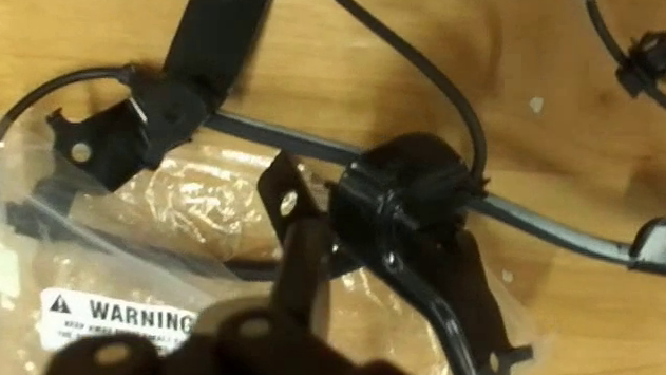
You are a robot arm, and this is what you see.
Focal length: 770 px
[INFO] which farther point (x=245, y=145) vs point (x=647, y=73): Point (x=245, y=145).
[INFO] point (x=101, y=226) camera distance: 31.4cm.
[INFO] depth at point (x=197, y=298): 30.0cm.
